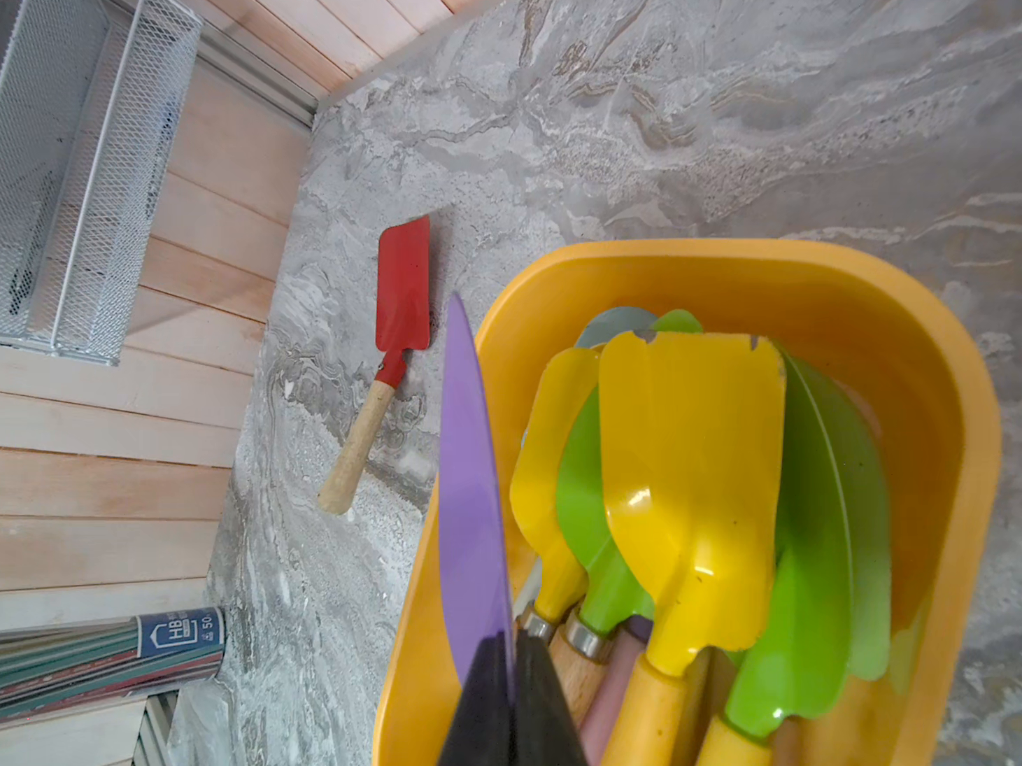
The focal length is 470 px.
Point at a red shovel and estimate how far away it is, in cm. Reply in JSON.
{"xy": [404, 243], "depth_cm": 35.1}
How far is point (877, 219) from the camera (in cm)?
17.1
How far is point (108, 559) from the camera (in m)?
0.542
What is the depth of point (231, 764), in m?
0.417
